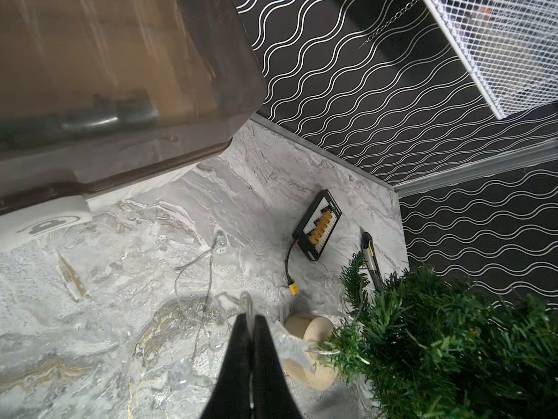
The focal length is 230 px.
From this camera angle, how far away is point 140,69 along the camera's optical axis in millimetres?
114

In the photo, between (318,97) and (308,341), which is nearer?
(308,341)

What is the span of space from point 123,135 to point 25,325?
9.19 inches

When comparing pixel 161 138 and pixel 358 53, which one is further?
pixel 358 53

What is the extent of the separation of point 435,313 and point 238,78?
0.890 ft

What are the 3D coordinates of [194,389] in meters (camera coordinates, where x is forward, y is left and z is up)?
(0.297, 0.109, -0.213)

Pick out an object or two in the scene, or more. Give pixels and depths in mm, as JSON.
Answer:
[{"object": "low branches", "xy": [351, 348], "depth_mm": 250}, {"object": "black connector board", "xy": [318, 225], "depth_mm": 491}]

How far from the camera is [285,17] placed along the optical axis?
1.082ft

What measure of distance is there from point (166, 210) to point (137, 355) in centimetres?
16.5

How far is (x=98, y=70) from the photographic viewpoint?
10.0cm

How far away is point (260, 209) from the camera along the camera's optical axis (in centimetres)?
42.5

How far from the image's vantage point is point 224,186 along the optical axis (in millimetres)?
382

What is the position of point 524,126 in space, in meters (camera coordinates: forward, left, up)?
(0.590, -0.555, 0.178)

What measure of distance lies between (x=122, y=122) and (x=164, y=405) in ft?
1.013

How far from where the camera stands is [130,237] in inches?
10.86

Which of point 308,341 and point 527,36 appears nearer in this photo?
point 527,36

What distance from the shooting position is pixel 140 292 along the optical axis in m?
0.274

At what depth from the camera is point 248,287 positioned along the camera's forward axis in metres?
0.378
